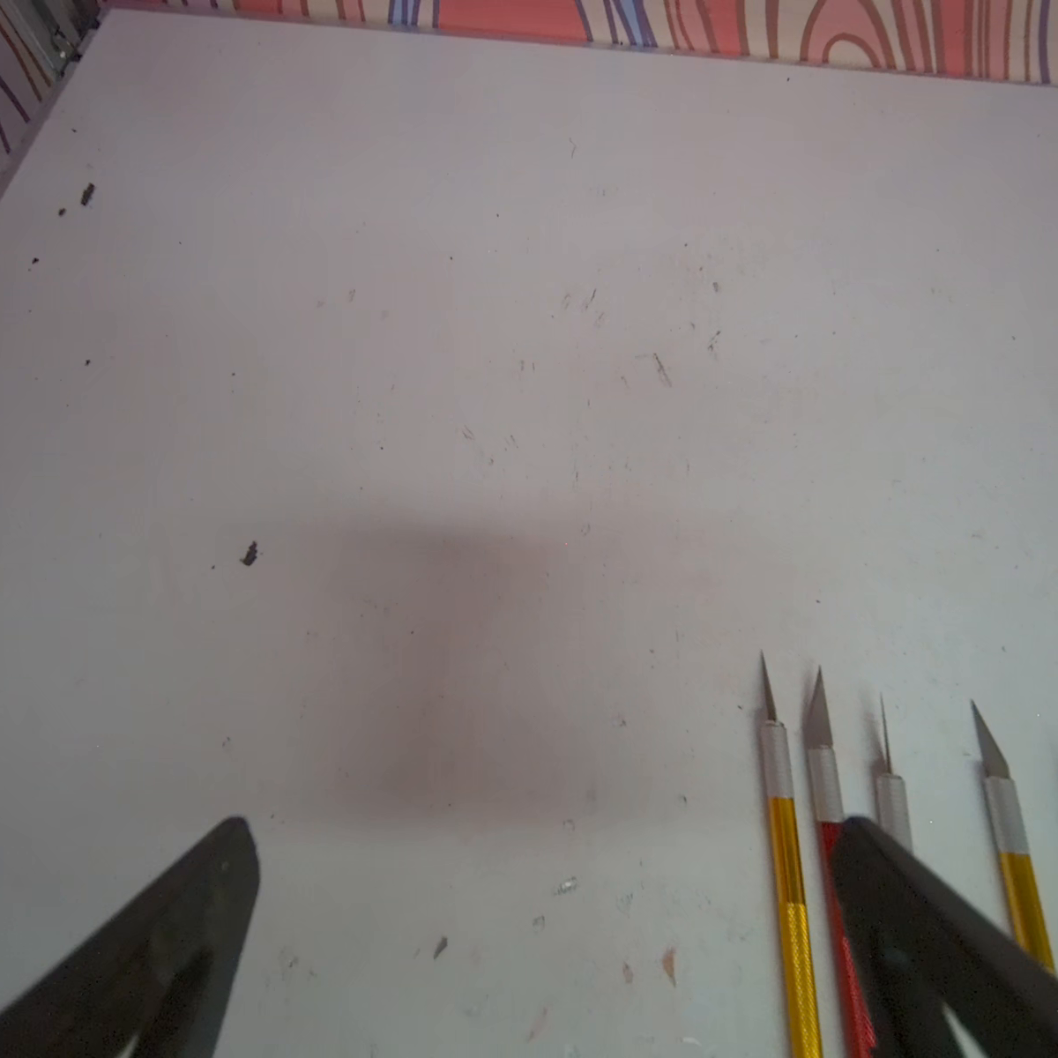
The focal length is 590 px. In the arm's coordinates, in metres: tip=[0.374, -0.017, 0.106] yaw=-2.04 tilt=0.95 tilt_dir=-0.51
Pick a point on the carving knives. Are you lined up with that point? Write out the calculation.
Carving knives: at (1012, 852)
Going straight down, the gripper lands at: (525, 850)
Error right in the image ≈ 0.148 m
Error up in the image ≈ -0.001 m
Image right, in the arm's axes = (cos(yaw), sin(yaw)) = (cos(-2.04), sin(-2.04)) = (-0.452, -0.892)
Image up, in the arm's axes = (-sin(yaw), cos(yaw)) = (0.892, -0.452)
Move = error right × image right + error up × image up = 0.148 × (-0.452, -0.892) + (-0.001) × (0.892, -0.452) = (-0.068, -0.132) m
Goal = tip + move = (0.374, -0.017) + (-0.068, -0.132) = (0.306, -0.149) m
Distance to move = √((-0.068)² + (-0.132)²) = 0.148 m
Lined up (within 0.02 m)? 0.148 ≥ 0.02, so no
